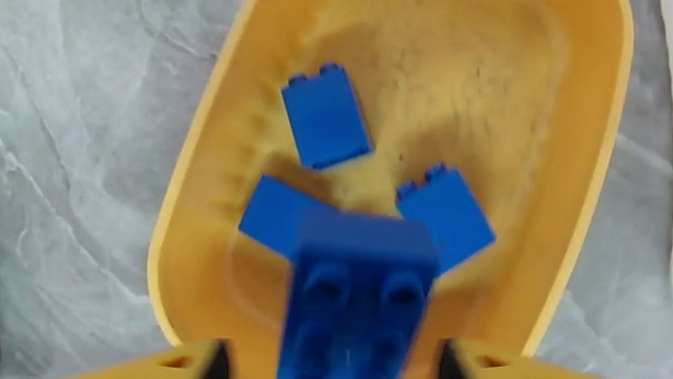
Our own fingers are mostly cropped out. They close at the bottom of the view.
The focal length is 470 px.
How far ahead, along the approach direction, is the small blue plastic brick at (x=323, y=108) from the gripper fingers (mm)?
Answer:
It's 134 millimeters.
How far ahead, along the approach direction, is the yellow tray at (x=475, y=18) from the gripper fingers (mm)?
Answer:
It's 178 millimeters.
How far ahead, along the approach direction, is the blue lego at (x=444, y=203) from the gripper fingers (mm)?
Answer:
It's 102 millimeters.
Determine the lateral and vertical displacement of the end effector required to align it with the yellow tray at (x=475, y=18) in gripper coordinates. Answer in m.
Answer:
The gripper should go 0.076 meters right and 0.031 meters up.
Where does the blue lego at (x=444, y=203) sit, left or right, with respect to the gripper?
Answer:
I'm going with right.
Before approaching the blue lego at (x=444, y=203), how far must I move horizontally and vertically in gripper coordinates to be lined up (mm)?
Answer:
To center the blue lego at (x=444, y=203) on the tool axis, the gripper moves 48 millimeters right and 33 millimeters down.
